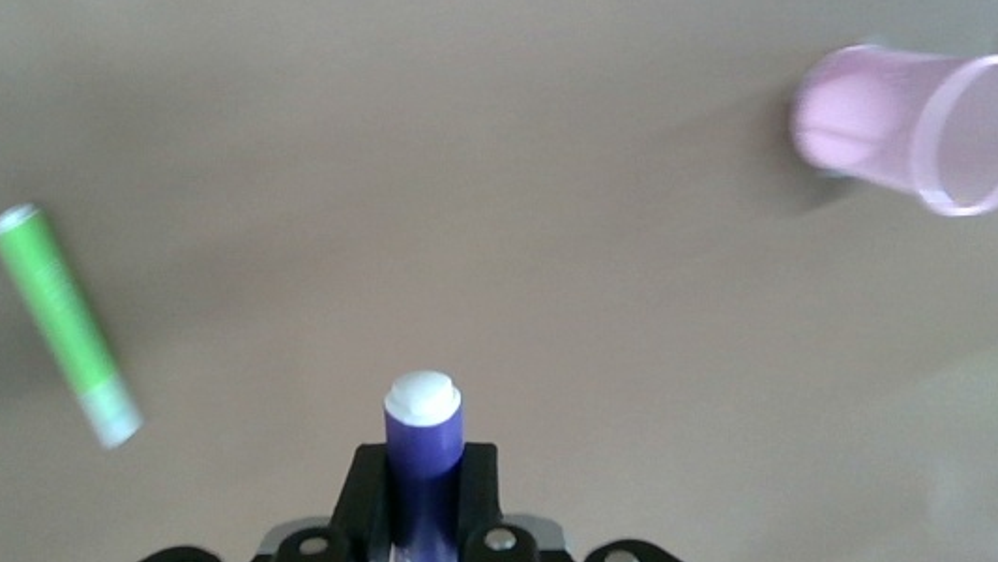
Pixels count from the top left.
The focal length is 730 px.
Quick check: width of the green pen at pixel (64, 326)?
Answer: Close to 2.7 cm.
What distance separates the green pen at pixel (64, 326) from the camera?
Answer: Roughly 36.1 cm from the viewpoint.
